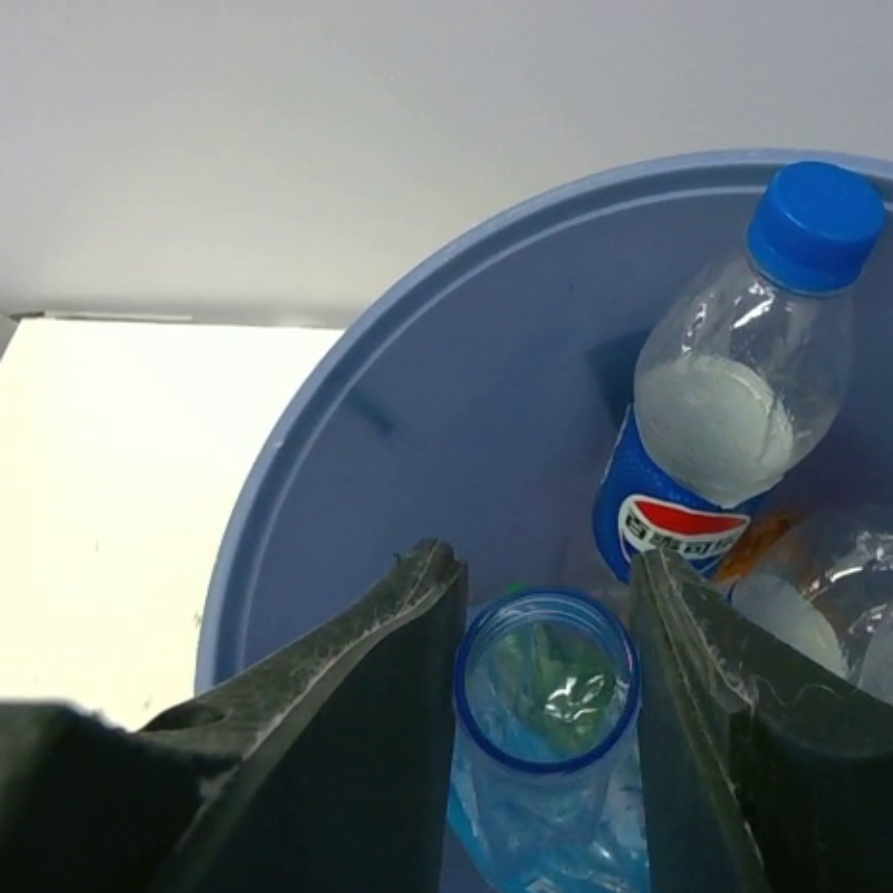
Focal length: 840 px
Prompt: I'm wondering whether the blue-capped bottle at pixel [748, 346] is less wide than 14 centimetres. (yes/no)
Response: yes

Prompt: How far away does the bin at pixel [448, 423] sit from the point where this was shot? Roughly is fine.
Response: 28 centimetres

